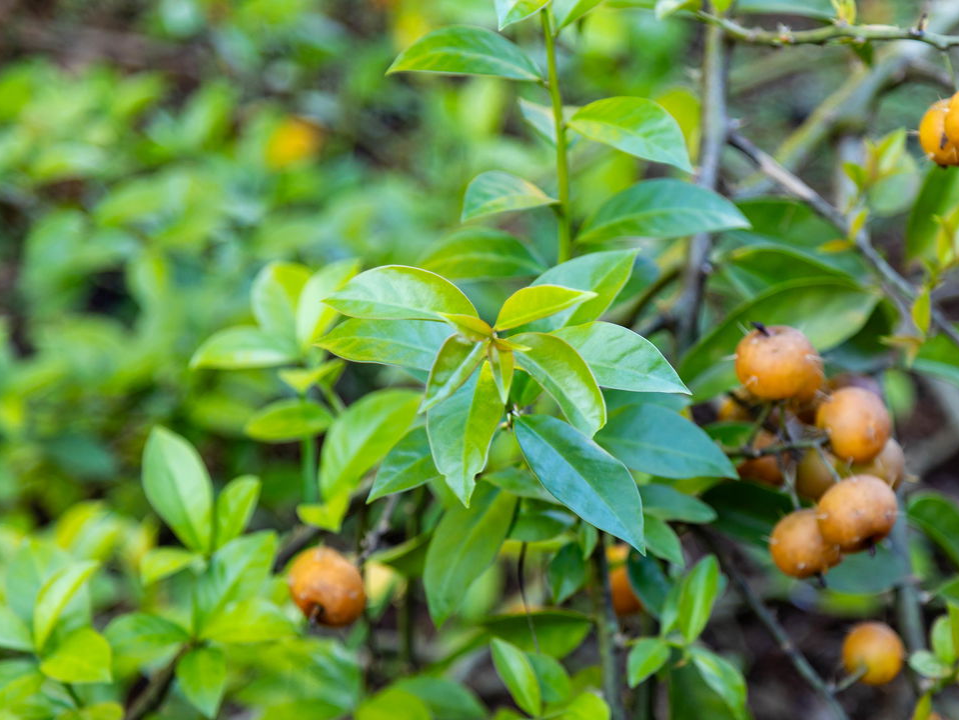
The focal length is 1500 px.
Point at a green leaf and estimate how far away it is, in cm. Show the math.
Location: (661, 213)
Edge pixels: (584, 222), (736, 208)
Size in the image = sqrt((736 - 584)**2 + (222 - 208)**2) = 153 px
True size ~ 4.0 cm
Depth = focal length * true size / size in the image = 1500 * 4.0 / 153 = 39.2 cm
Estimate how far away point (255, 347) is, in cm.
42.3
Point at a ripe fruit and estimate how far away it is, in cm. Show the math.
Location: (779, 364)
Edge pixels: (735, 350), (822, 377)
Size in the image = sqrt((822 - 735)**2 + (377 - 350)**2) = 91 px
True size ~ 2.2 cm
Depth = focal length * true size / size in the image = 1500 * 2.2 / 91 = 36.3 cm
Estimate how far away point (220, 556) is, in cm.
40.5
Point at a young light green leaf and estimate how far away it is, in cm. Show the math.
Location: (467, 55)
Edge pixels: (403, 51), (534, 64)
Size in the image = sqrt((534 - 403)**2 + (64 - 51)**2) = 132 px
True size ~ 3.2 cm
Depth = focal length * true size / size in the image = 1500 * 3.2 / 132 = 36.4 cm
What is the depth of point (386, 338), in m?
0.333
